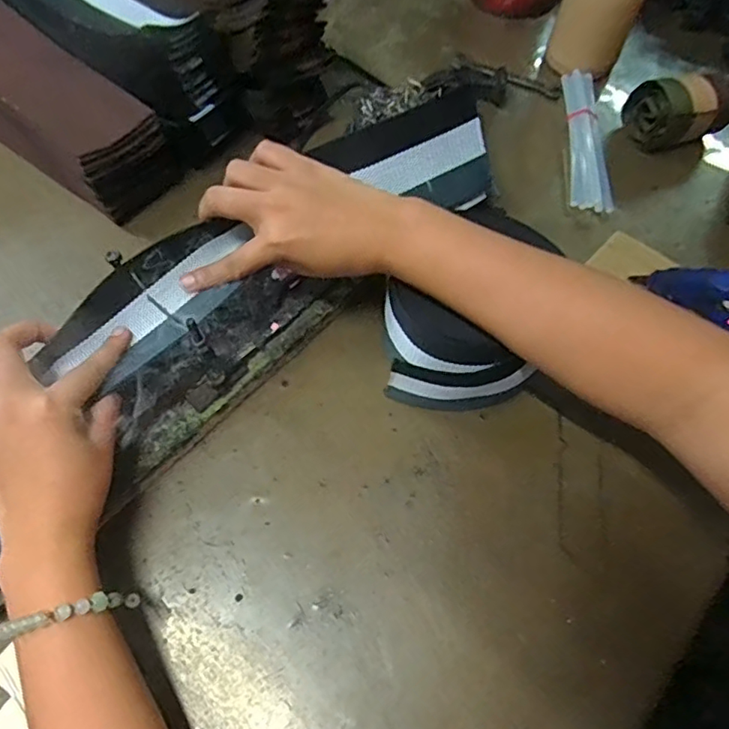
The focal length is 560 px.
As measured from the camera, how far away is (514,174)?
0.582m

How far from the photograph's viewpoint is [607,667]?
13.47 inches

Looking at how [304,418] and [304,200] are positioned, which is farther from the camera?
[304,418]

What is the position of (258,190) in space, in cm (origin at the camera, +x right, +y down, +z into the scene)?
(-7.0, -11.3, 37.1)

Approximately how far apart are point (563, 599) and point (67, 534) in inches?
12.26

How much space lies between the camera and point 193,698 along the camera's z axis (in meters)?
0.323

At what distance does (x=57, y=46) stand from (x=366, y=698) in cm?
59.4

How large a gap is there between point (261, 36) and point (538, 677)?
0.532 metres

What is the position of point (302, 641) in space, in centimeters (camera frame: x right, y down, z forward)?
(-4.0, 18.0, 34.5)

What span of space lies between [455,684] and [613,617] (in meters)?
0.114

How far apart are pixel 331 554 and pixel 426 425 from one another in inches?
4.73

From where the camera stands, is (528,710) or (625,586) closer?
(528,710)

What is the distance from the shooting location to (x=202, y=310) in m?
0.385

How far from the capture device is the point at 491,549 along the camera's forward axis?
0.382 meters

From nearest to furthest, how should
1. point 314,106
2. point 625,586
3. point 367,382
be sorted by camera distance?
1. point 625,586
2. point 367,382
3. point 314,106

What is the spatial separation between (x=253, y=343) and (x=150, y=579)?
0.609ft

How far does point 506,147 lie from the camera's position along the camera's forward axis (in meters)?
0.593

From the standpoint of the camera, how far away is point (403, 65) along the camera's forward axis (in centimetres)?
64.8

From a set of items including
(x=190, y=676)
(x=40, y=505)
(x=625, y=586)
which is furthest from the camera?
(x=625, y=586)

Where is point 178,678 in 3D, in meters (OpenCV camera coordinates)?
(-0.116, 0.196, 0.328)

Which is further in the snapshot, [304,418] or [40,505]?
[304,418]

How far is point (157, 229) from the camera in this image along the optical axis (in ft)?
1.663

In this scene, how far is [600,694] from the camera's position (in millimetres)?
334
